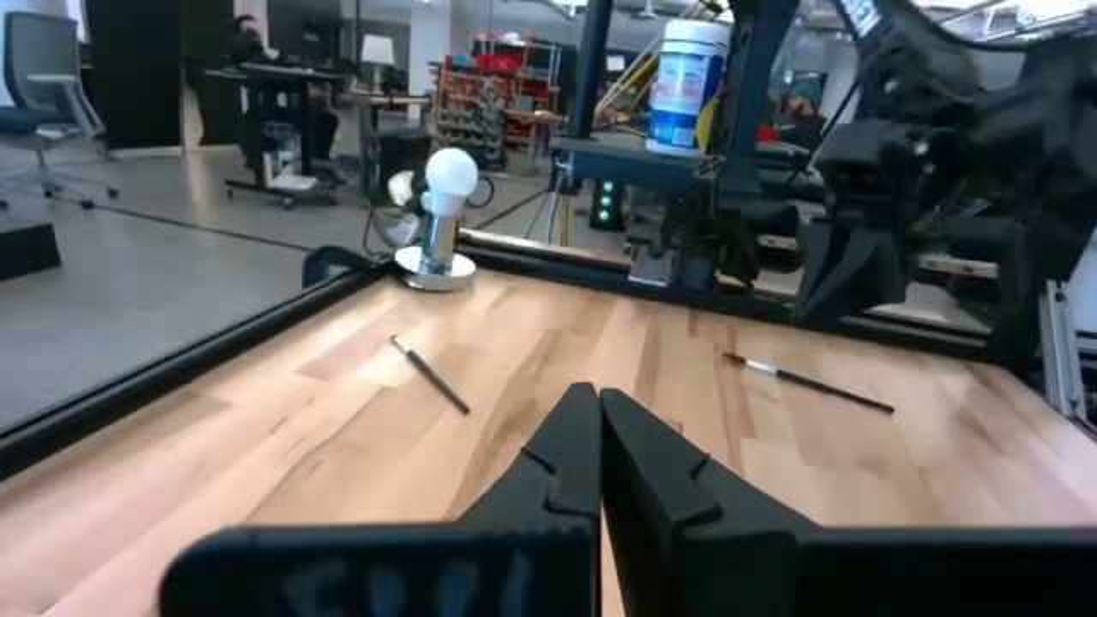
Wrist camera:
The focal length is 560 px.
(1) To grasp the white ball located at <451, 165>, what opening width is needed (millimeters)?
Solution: 55 mm
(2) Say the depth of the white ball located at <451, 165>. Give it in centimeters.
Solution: 61.2 cm
